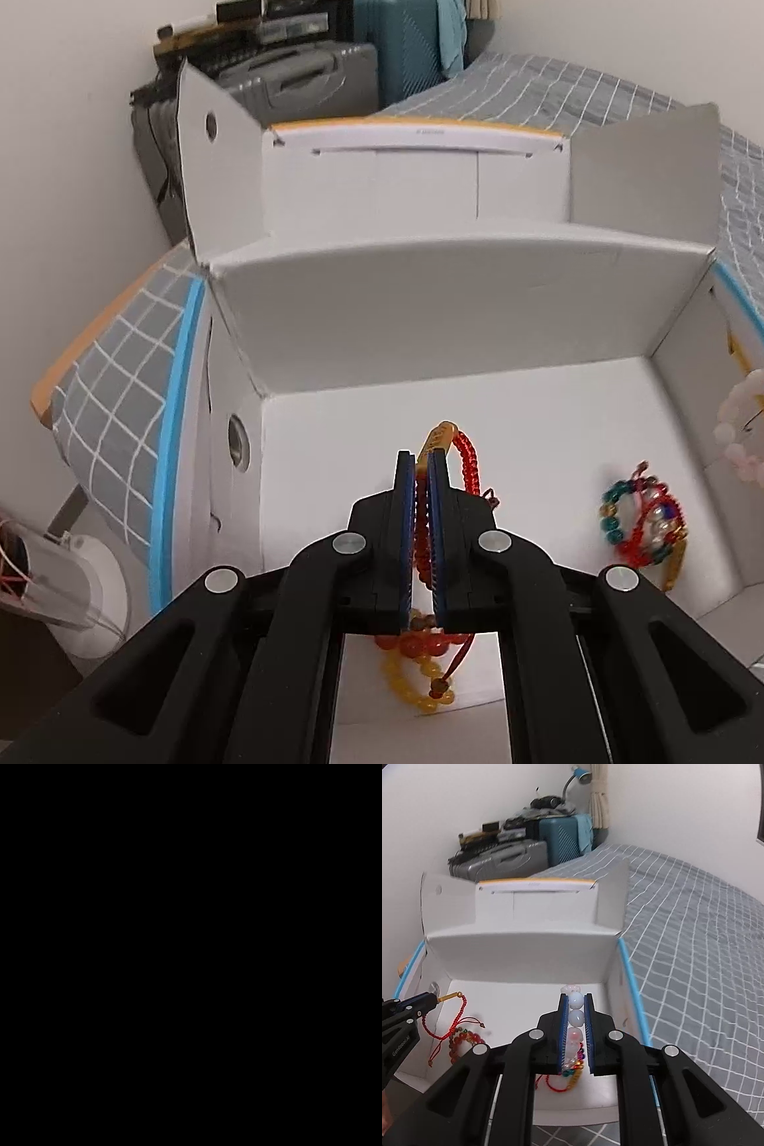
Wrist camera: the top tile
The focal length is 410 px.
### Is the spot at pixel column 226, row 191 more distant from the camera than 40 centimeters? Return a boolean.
False

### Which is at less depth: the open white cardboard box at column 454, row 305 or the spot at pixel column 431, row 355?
The open white cardboard box at column 454, row 305

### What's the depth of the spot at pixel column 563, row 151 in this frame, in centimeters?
Around 38.2 centimeters

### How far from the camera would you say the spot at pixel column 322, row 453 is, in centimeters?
Around 26.4 centimeters

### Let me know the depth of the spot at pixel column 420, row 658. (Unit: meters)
Around 0.187 meters

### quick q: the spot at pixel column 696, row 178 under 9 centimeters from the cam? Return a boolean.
False

